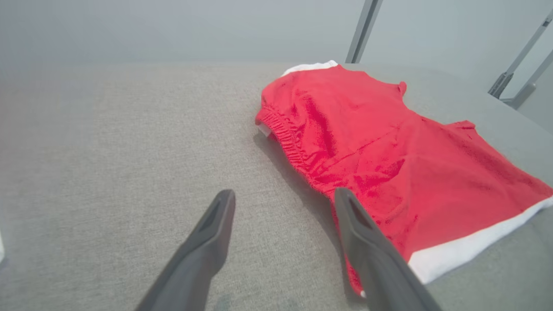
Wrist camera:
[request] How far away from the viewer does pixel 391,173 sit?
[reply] 224 millimetres
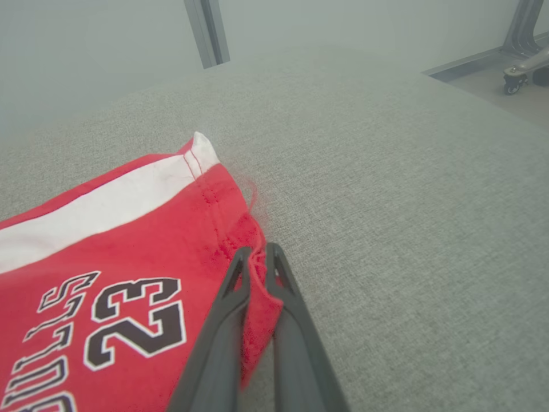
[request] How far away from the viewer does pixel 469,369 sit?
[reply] 106 millimetres
